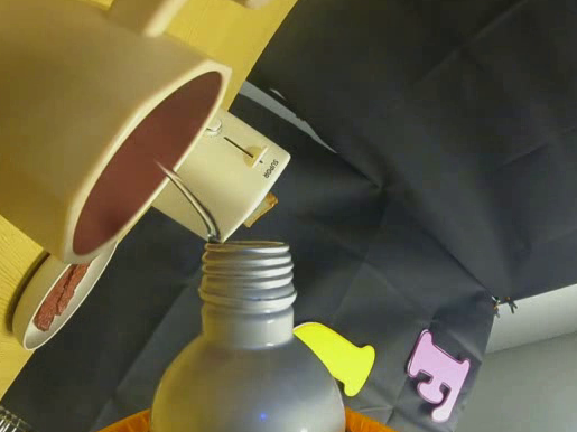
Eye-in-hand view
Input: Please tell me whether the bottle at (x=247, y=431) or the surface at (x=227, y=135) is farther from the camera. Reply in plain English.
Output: Of the bottle at (x=247, y=431) and the surface at (x=227, y=135), the one farther from the camera is the surface at (x=227, y=135).
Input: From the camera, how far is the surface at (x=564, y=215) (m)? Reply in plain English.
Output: Along the camera's viewing axis, the surface at (x=564, y=215) is 1.067 m out.
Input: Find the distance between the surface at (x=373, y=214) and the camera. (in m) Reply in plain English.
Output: The estimated depth of the surface at (x=373, y=214) from the camera is 1.116 m.
